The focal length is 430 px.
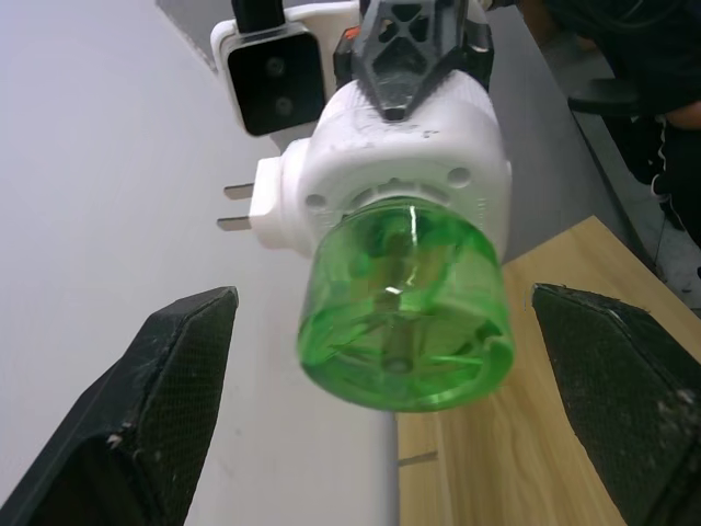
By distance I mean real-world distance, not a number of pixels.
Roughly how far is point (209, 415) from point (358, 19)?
0.149 m

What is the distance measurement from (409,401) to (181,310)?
52 mm

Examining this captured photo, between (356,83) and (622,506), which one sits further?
(356,83)

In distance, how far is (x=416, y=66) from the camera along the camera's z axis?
10.0 centimetres

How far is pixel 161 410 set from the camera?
0.064 meters

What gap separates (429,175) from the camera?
96 millimetres

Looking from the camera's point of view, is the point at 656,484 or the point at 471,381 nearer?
the point at 656,484

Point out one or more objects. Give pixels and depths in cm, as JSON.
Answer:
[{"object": "white heater", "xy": [400, 148], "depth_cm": 9.3}, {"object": "liquid bottle", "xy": [404, 310], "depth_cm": 7.9}]

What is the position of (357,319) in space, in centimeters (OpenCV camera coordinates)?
(0.2, 1.1, 8.2)

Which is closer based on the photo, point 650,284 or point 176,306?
point 176,306

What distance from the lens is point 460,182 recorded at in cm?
9.8

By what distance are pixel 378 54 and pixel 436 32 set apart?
0.016m

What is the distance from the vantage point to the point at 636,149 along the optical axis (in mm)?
860

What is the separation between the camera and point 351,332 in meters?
0.085

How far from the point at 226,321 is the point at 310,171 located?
0.039m

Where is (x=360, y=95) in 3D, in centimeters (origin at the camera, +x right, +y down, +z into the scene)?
(0.3, -4.1, 10.6)

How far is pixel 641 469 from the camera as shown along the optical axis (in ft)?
0.223

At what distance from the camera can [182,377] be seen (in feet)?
0.232
